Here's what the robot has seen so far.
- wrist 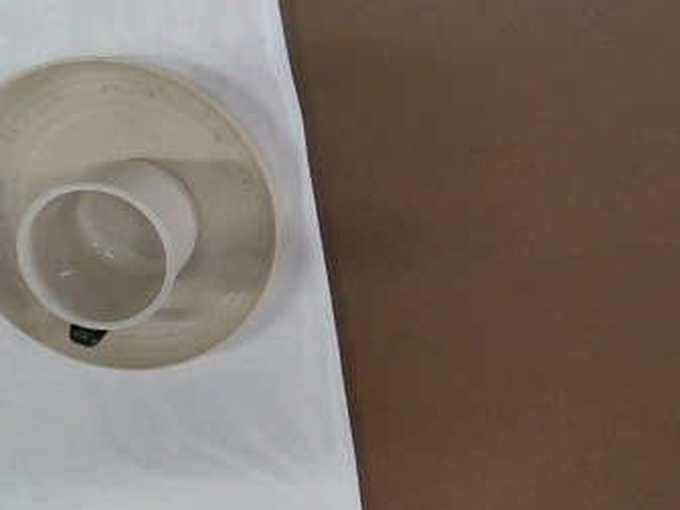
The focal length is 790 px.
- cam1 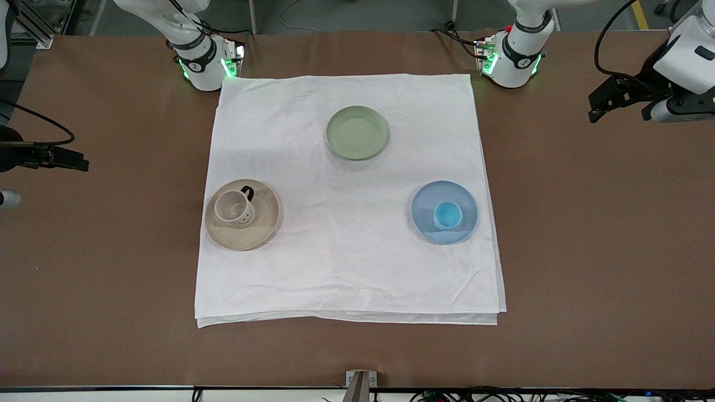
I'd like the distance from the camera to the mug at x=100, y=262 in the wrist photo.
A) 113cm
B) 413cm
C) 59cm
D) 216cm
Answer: C)
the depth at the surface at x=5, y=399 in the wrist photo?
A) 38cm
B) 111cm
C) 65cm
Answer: C)
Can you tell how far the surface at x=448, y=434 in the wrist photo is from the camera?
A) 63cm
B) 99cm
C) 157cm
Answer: A)
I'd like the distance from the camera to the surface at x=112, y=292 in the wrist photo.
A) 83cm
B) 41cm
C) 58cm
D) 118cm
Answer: C)
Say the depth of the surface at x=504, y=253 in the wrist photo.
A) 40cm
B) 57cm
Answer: B)
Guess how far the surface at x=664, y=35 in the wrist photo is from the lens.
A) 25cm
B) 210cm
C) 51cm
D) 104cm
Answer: C)
